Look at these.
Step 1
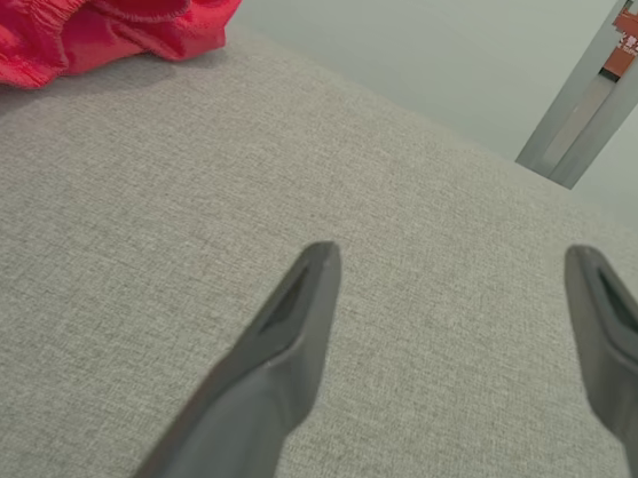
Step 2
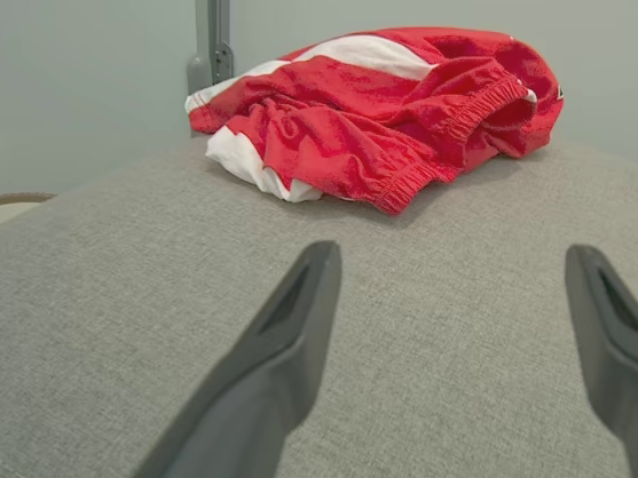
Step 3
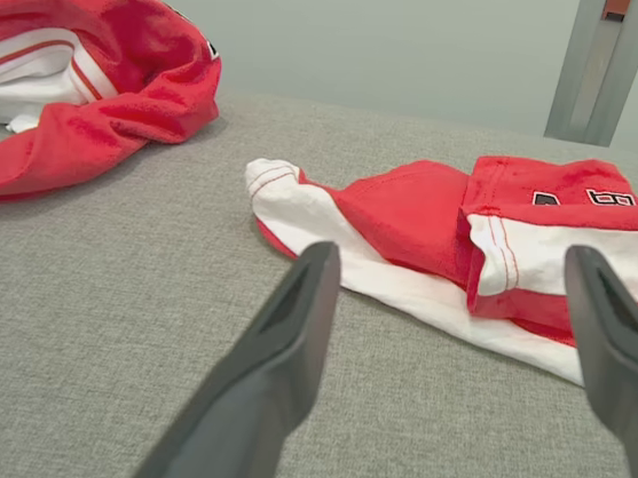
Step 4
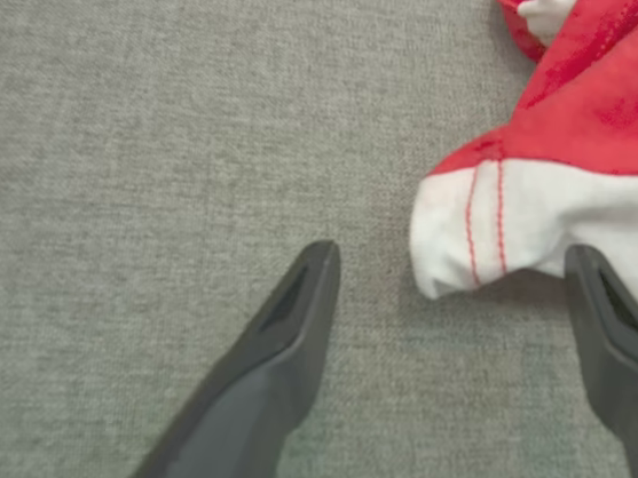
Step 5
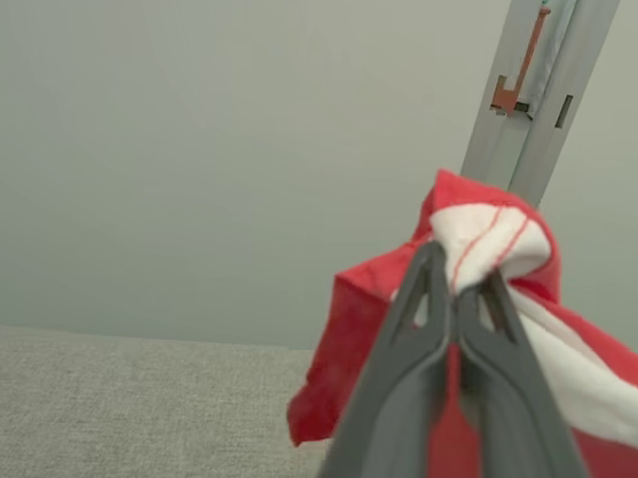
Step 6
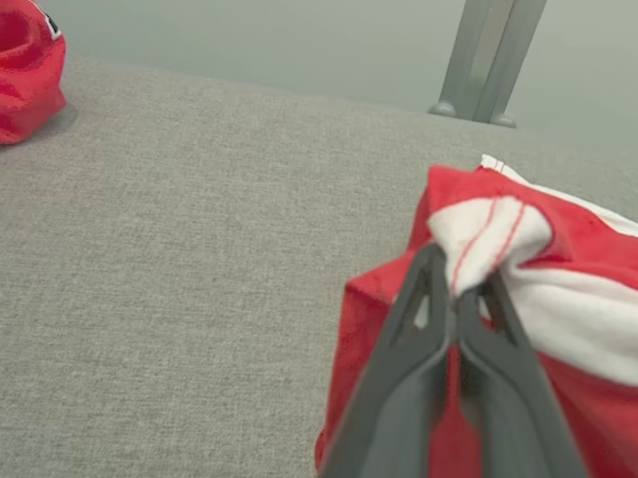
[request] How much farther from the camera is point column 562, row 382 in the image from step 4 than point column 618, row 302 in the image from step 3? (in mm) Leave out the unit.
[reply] 32
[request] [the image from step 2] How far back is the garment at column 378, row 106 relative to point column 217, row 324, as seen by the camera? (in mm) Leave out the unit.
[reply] 134
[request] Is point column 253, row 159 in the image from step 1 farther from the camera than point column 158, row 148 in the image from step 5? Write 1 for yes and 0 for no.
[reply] 0
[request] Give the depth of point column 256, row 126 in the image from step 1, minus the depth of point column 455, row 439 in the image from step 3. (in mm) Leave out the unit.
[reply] 136
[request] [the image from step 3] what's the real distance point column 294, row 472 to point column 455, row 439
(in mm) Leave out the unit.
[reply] 61
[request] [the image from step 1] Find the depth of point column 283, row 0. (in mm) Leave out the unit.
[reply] 720
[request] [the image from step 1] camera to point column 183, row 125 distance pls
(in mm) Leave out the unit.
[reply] 325
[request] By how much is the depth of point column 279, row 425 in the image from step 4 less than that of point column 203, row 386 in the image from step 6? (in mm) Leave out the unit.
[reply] 154
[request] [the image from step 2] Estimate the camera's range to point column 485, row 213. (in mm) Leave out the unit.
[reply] 359
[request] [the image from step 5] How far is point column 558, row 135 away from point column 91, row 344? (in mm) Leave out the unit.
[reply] 461
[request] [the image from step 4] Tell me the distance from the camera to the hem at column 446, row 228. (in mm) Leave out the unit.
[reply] 97
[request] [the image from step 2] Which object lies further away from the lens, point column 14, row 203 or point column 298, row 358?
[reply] point column 14, row 203
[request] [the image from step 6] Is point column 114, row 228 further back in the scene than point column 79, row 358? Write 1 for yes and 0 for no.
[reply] 1
